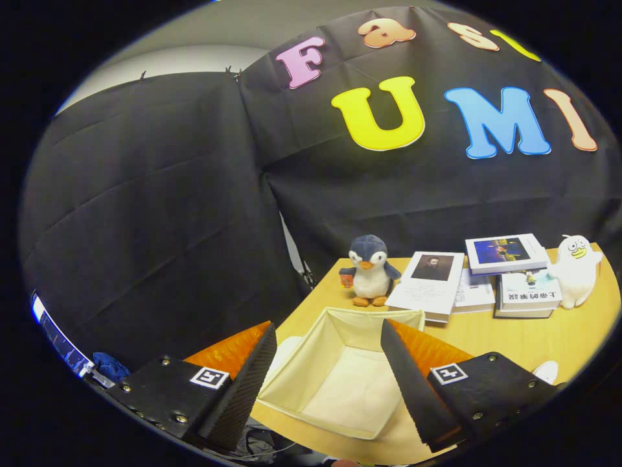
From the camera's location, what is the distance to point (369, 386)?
0.33 m

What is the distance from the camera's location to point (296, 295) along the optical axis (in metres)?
1.19

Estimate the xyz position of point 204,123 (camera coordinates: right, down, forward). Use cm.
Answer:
(-50.4, -58.5, 77.0)

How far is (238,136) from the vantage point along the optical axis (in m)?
0.92

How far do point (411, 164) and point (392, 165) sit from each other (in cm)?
7.1

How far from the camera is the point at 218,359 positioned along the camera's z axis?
0.08m

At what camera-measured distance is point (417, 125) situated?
594mm

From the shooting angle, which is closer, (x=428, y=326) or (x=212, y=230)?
(x=428, y=326)

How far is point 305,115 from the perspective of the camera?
2.659 ft

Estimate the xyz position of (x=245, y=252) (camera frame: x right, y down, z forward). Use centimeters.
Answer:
(-30.6, 10.0, 96.2)

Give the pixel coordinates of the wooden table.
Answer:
(522,338)

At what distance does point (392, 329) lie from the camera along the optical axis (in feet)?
0.38

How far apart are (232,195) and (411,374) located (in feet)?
3.21

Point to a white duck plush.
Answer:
(575, 268)

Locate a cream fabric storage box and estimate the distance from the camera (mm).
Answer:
(342,338), 426 mm

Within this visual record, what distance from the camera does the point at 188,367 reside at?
0.07 m

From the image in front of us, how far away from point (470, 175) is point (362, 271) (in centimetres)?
55.2

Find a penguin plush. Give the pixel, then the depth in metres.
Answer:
(369, 270), 0.555 metres

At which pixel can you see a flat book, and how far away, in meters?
(429, 281), 0.487 meters

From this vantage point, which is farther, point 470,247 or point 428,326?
point 470,247

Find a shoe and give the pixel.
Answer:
[546, 371]

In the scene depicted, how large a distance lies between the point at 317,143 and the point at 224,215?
54.1cm

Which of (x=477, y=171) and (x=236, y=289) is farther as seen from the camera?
(x=236, y=289)
